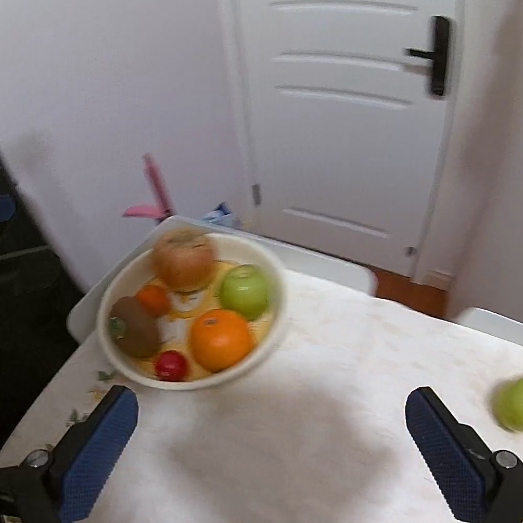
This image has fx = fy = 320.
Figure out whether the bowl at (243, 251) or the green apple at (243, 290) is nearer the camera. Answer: Going with the green apple.
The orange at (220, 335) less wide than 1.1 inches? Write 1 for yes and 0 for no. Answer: 0
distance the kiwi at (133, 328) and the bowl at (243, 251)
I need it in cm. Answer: Roughly 15.2 centimeters.
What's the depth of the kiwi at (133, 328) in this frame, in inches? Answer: 10.7 inches from the camera.
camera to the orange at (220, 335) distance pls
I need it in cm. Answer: Roughly 25.5 centimeters.
